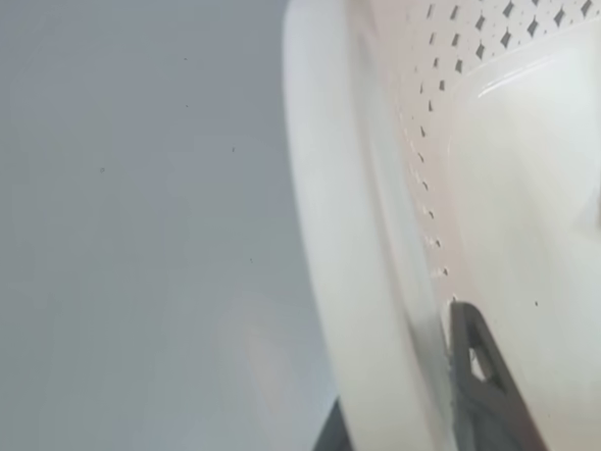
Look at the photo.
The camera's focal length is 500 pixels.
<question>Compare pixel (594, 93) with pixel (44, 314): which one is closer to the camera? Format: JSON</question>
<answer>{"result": "pixel (594, 93)"}</answer>
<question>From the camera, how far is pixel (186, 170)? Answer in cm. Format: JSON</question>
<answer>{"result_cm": 24.2}</answer>
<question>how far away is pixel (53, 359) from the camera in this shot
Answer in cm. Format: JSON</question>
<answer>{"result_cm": 25.4}</answer>
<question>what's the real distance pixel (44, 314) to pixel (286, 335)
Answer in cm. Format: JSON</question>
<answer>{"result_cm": 10.9}</answer>
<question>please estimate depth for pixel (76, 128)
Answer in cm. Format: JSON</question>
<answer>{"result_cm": 25.4}</answer>
